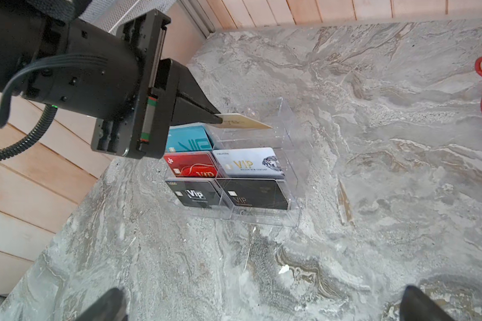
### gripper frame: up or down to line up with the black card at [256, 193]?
Down.

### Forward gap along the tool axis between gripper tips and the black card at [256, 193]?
About 21.5 cm.

